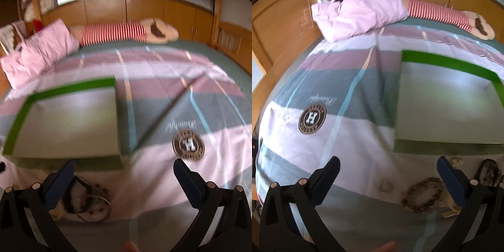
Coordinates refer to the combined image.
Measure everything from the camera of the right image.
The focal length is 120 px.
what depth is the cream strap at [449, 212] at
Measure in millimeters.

Depth: 134 millimeters.

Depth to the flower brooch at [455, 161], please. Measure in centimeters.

16.8 centimeters from the camera.

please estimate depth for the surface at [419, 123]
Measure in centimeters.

That's 21.5 centimeters.

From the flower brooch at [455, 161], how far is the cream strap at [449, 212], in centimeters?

Just about 9.5 centimeters.

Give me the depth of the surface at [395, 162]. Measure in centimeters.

It's about 19.0 centimeters away.

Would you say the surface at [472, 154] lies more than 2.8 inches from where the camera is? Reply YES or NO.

YES

